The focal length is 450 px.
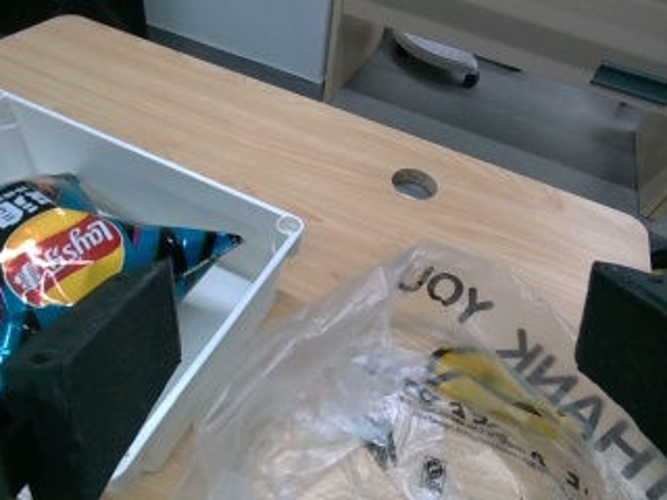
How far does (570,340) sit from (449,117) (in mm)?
1496

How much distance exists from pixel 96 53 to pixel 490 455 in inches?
24.46

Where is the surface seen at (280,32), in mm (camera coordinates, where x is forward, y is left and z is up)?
(1511, 177, 729)

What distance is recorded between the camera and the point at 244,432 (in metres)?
0.27

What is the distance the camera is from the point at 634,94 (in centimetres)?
126.7

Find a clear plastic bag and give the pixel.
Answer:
[417,384]

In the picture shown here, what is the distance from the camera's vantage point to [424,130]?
157.9 centimetres

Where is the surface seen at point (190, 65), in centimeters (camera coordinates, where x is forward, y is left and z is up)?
(58.0, 18.3, 23.7)

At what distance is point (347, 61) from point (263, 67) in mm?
303

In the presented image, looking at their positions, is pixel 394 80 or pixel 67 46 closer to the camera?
pixel 67 46

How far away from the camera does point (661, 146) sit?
5.042 feet

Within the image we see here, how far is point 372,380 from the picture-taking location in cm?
31.6

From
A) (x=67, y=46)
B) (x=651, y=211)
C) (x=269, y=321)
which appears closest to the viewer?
(x=269, y=321)

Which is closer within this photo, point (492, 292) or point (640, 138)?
point (492, 292)

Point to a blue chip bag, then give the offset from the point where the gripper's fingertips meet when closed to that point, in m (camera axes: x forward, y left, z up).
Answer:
[42, 259], offset (0.122, 0.160, 0.002)

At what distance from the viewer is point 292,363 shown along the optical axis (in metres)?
0.27

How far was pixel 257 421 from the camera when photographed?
0.898 feet

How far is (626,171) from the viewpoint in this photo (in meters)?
1.59

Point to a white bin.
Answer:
(282, 226)

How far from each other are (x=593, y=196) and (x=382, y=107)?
772mm
